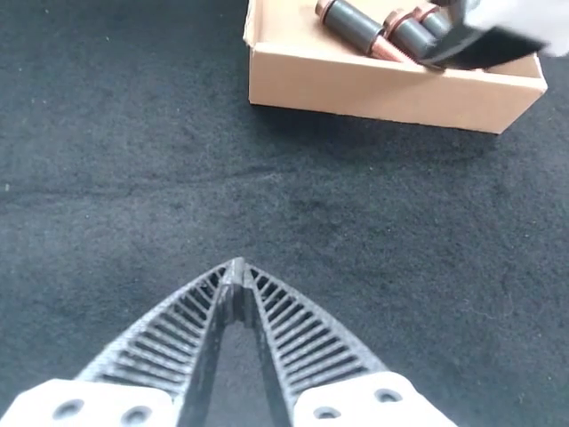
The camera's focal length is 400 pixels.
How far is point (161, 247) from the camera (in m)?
0.18
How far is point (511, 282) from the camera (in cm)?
19.9
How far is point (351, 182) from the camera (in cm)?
20.8
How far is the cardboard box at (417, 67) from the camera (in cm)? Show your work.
Physical size ≈ 14.3 cm
Edge pixels: (250, 47), (546, 84)
Size in the image = √((546 - 250)² + (84 - 47)²) = 298 px
Depth = focal length × physical size / size in the image = 400 × 14.3 / 298 = 19.2 cm
